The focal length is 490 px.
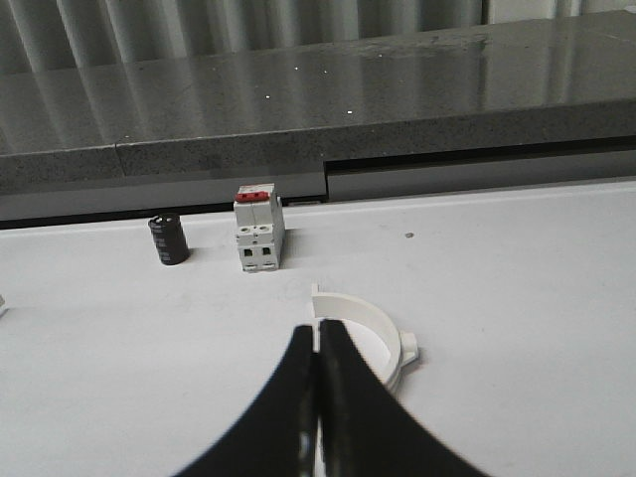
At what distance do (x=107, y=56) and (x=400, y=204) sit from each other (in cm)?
86.5

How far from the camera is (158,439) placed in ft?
1.036

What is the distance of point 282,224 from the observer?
20.34 inches

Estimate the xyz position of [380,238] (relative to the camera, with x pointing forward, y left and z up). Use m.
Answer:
(0.502, -0.067, -0.012)

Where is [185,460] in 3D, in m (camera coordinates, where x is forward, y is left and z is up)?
(0.301, 0.079, -0.142)

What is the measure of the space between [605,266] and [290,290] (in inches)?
10.73

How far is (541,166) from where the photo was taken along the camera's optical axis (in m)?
0.567

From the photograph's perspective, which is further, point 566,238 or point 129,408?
point 566,238

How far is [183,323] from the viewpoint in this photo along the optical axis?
41.7 centimetres

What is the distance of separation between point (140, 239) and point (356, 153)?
0.856 feet

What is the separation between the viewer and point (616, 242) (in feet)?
1.486

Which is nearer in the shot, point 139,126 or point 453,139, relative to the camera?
point 453,139

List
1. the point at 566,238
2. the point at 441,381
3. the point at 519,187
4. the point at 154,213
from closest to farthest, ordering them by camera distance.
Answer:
the point at 441,381, the point at 566,238, the point at 519,187, the point at 154,213

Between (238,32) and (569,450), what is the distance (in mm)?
994

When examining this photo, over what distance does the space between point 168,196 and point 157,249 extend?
0.112 meters

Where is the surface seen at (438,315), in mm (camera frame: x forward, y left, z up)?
(391, -99, -70)

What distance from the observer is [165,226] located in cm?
48.1

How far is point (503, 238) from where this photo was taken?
0.479 m

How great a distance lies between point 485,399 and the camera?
0.315m

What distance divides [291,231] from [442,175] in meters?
0.192

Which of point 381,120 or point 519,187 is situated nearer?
point 381,120

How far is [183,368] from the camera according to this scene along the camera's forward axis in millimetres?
370

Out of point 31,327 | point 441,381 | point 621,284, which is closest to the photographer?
point 441,381
